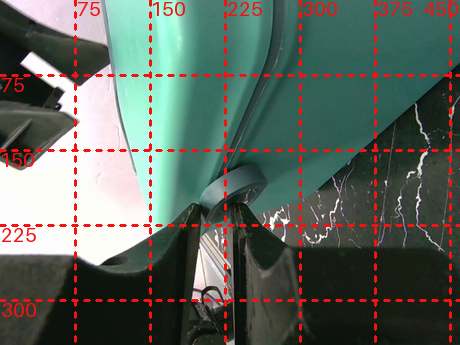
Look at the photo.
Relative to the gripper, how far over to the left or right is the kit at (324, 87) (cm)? Right: 4.7 centimeters
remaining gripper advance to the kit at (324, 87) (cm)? Around 1.9 centimeters
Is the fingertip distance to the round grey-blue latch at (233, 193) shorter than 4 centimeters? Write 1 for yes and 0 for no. 1
